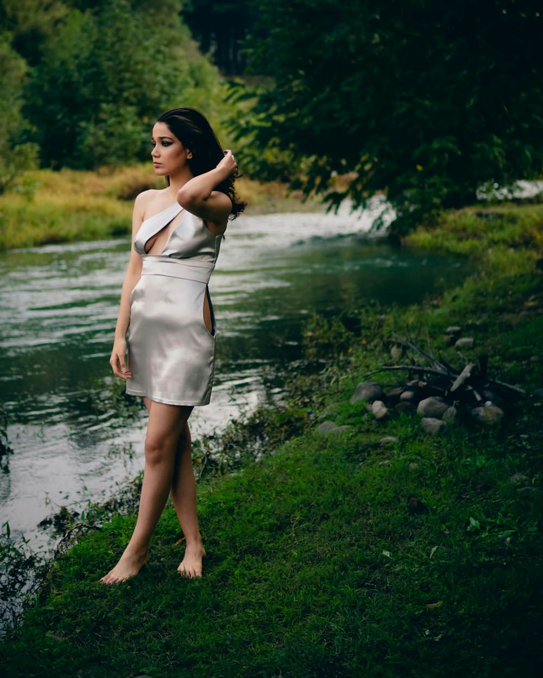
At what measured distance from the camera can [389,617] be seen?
10.9ft

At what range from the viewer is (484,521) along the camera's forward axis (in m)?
3.99

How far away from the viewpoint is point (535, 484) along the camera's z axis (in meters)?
4.33

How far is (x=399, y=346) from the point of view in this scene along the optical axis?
7.51 meters

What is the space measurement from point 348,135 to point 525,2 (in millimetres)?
5508

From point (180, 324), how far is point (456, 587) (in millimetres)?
1836

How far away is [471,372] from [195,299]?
277 cm

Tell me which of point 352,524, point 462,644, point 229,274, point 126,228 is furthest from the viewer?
point 126,228

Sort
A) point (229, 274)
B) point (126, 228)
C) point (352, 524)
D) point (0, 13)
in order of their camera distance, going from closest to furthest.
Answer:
point (352, 524) → point (229, 274) → point (126, 228) → point (0, 13)

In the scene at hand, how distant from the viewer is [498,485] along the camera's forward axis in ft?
14.4

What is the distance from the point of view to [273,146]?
42.4 ft

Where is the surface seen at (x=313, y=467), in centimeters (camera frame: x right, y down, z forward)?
(29, 88, 494)

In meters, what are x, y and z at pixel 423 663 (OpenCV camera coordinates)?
(0.63, 1.35, 3.00)

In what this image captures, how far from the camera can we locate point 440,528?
3992 mm

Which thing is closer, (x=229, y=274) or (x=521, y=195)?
(x=229, y=274)

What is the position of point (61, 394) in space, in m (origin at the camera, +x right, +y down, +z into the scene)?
(-2.23, 0.58, 7.68)

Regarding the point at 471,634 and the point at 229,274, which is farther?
the point at 229,274

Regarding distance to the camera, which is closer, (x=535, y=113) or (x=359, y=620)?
(x=359, y=620)

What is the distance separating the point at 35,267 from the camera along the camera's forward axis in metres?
17.6

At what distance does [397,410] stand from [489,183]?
29.1 feet

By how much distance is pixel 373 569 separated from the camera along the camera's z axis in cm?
374

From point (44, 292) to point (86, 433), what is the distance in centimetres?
849

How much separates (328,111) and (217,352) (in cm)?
437
